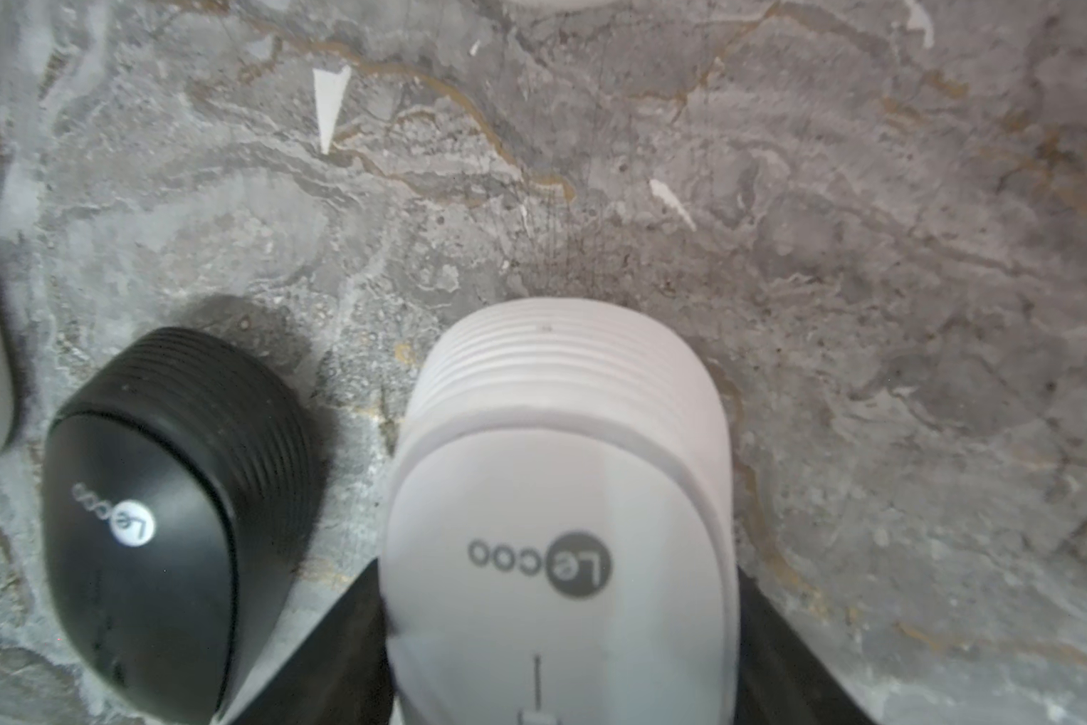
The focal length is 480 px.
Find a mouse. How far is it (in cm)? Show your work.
Pixel: (180, 481)
Opposite edges: (102, 679), (233, 346)
Size in pixels = √((233 − 102)² + (679 − 346)²) = 358 px
Real size ≈ 7.9 cm
Distance from the camera = focal length × real size / size in pixels = 480 × 7.9 / 358 = 10.6 cm
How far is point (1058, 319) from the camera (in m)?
0.092
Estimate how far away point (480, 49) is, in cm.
10.5
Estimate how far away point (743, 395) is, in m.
0.103
